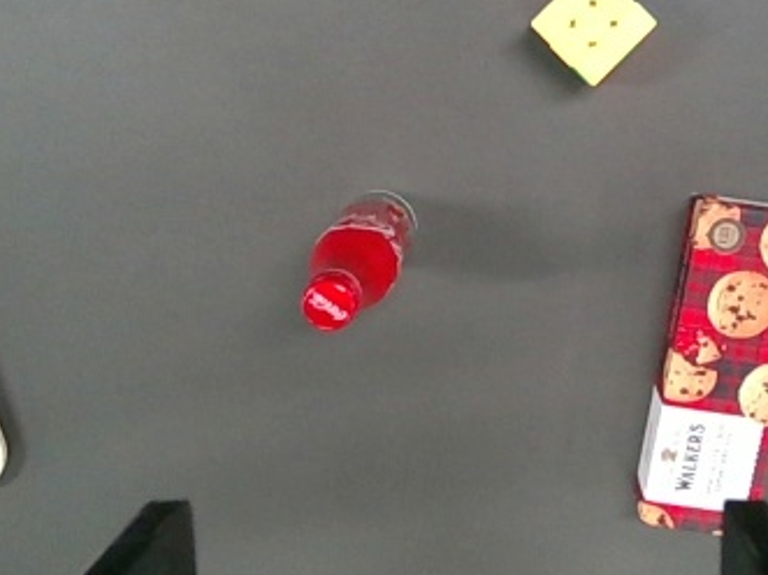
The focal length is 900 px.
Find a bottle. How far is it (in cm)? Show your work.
Pixel: (358, 256)
Edges: (326, 234), (389, 288)
Size in the image = sqrt((389 - 326)^2 + (288 - 234)^2) = 83 px
True size ≈ 4.9 cm
Depth = focal length * true size / size in the image = 900 * 4.9 / 83 = 53.1 cm
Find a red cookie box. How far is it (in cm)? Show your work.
Pixel: (750, 256)
Edges: (694, 526), (760, 201)
Size in the image = sqrt((760 - 694)^2 + (526 - 201)^2) = 332 px
True size ≈ 23.8 cm
Depth = focal length * true size / size in the image = 900 * 23.8 / 332 = 64.5 cm
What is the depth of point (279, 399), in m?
0.662
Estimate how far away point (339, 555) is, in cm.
68.7
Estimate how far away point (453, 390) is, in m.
0.660
